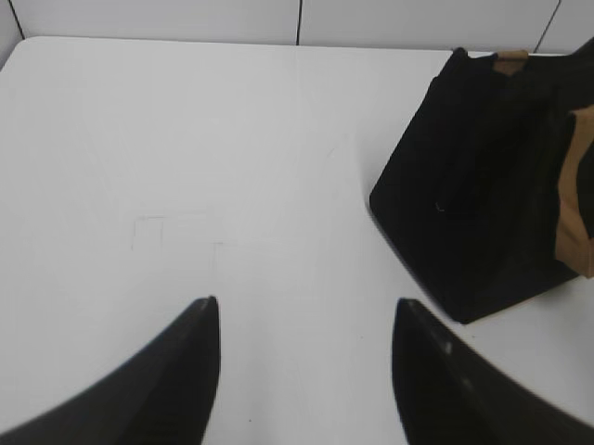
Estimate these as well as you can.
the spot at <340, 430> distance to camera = 32 centimetres
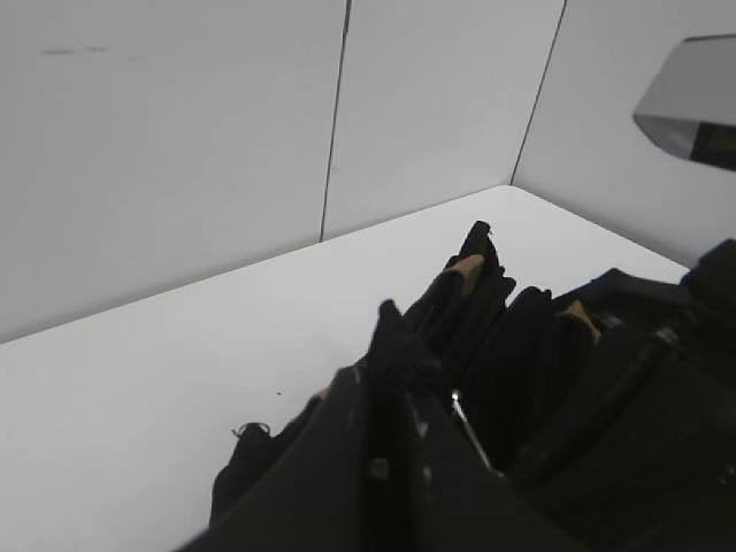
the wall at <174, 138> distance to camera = 49 centimetres
